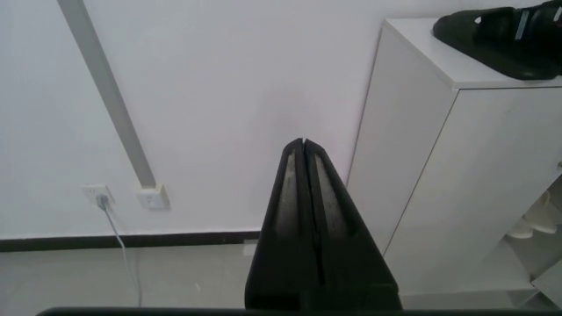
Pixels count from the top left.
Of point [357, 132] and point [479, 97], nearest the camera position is point [479, 97].
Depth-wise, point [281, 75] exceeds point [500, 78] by 25 centimetres.
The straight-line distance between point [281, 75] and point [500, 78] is 35 centimetres.
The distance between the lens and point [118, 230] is 86 centimetres.
